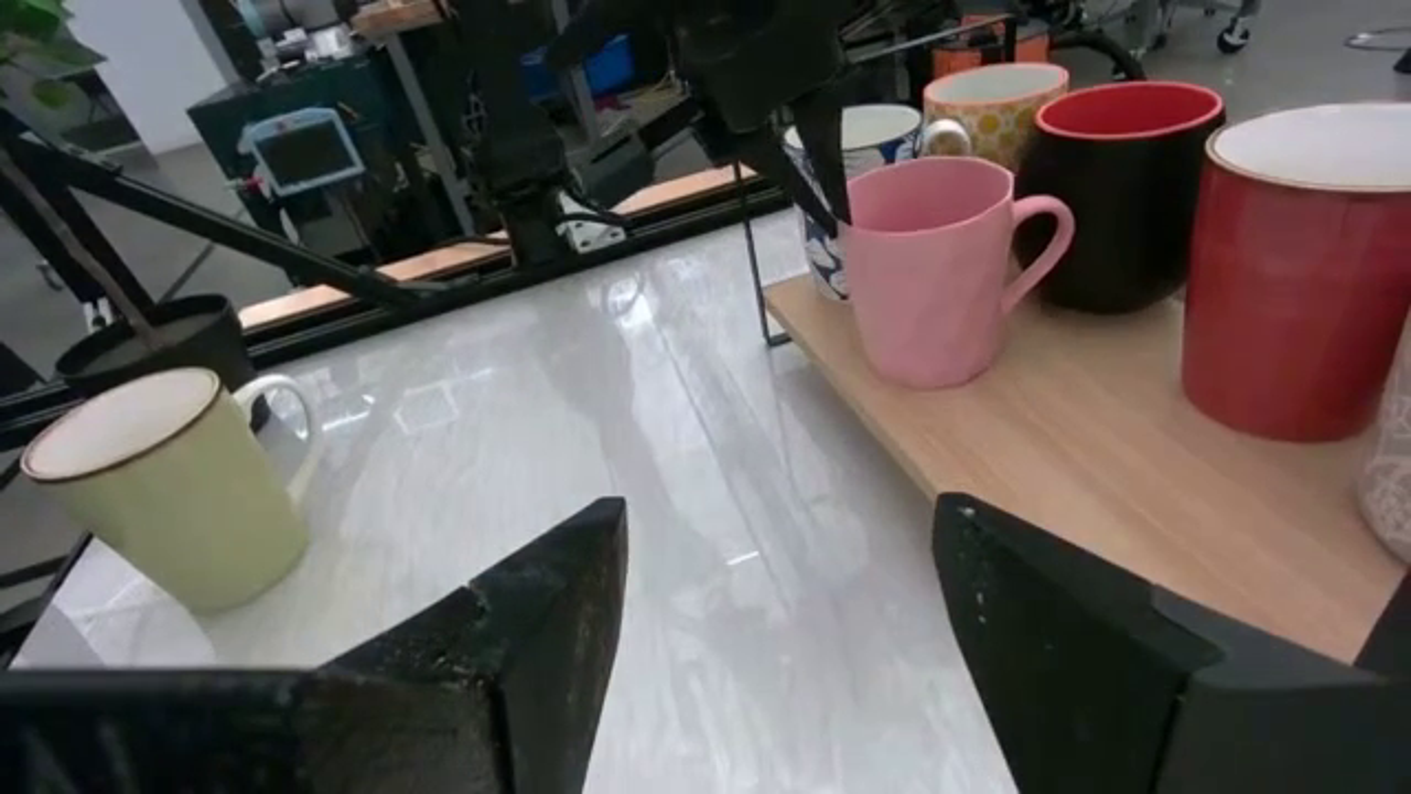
- If the picture were mirrored horizontally, on which side of the black mug at column 1114, row 155 would the cream mug at column 155, row 466 show up, left or right?
- right
- If you cut out the red mug at column 1301, row 250 and the grey patterned mug at column 885, row 135 and pasted them in a row keeping their left-to-right order, which would be leftmost, the grey patterned mug at column 885, row 135 or the red mug at column 1301, row 250?
- the grey patterned mug
- Pushed sideways the long way to the frame's border, which border does the cream mug at column 155, row 466 hit, left or right?
- right
